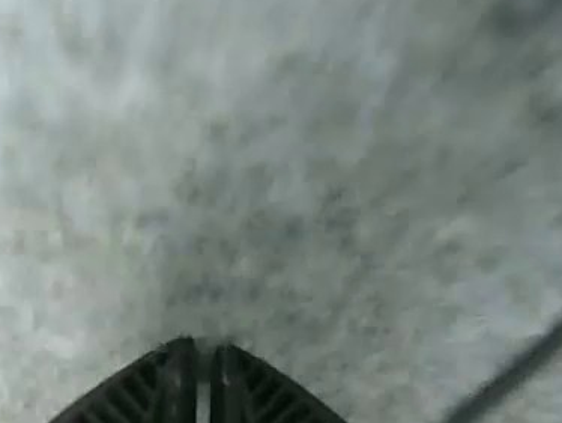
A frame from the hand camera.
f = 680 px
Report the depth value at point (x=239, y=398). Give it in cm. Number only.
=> 10.9
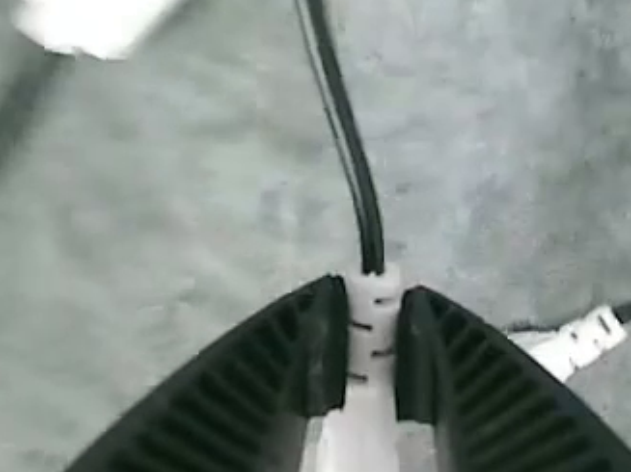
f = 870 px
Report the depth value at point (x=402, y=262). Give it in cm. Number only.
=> 22.2
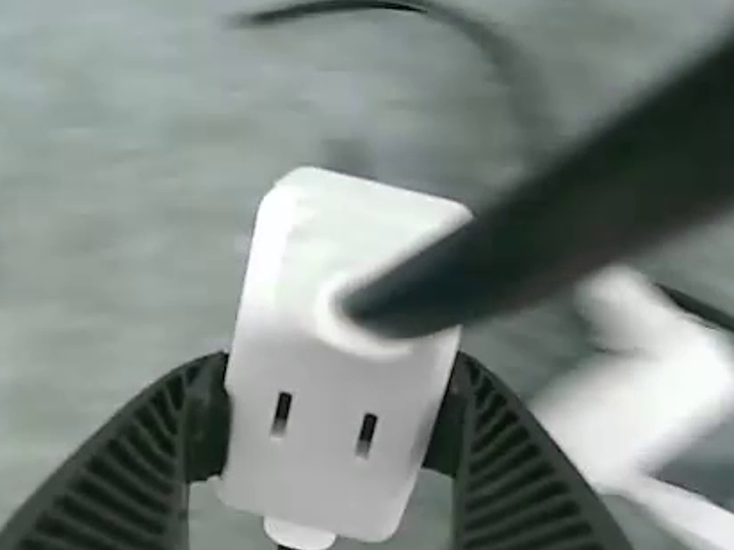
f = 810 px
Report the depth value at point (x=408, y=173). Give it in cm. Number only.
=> 22.4
